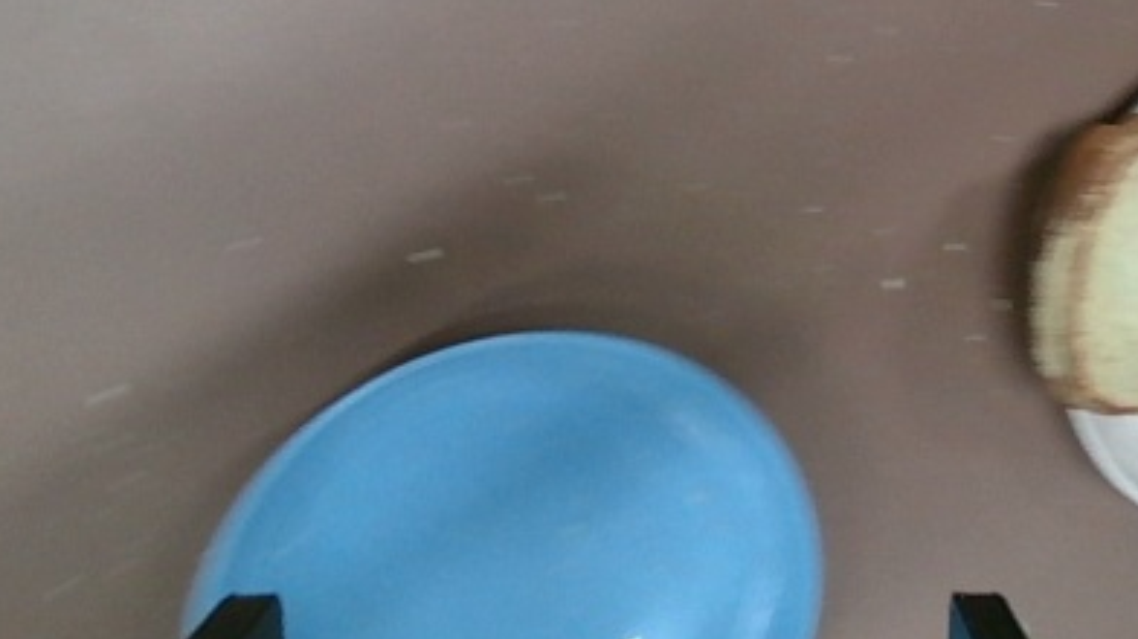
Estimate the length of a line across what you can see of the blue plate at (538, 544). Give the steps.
Actual span: about 20.5 cm
Edges: (190, 604), (817, 604)
Apparent span = 817 - 190 = 627 px
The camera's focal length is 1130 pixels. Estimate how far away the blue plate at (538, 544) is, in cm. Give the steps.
Distance from the camera = focal length * actual span / apparent span = 1130 * 20.5 / 627 = 36.9 cm
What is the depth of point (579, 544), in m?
0.38
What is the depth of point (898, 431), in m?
0.42
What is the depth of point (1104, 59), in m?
0.42
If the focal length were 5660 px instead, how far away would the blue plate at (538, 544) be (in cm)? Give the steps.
Distance from the camera = focal length * actual span / apparent span = 5660 * 20.5 / 627 = 185.1 cm
